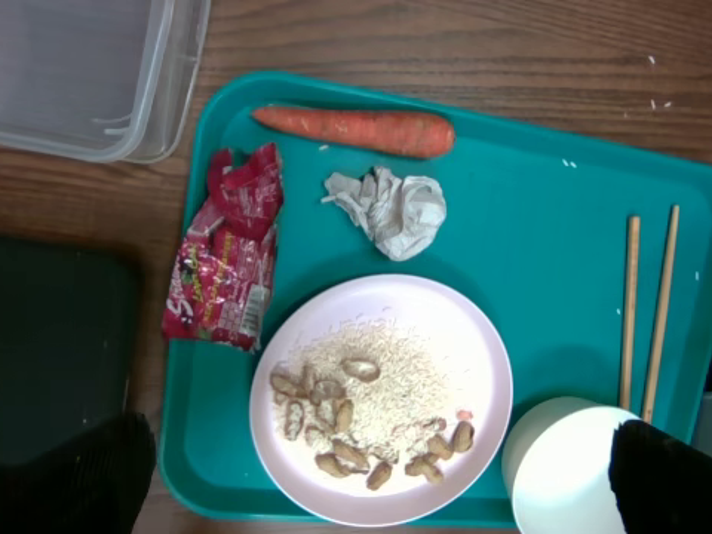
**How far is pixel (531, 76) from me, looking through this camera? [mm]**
Approximately 339 mm

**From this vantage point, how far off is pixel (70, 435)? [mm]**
Approximately 320 mm

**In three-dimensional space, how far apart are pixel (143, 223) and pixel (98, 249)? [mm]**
Approximately 33 mm

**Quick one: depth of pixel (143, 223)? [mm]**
Approximately 320 mm

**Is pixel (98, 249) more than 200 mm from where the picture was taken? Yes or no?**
Yes

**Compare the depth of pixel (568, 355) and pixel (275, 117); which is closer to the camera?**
Pixel (275, 117)

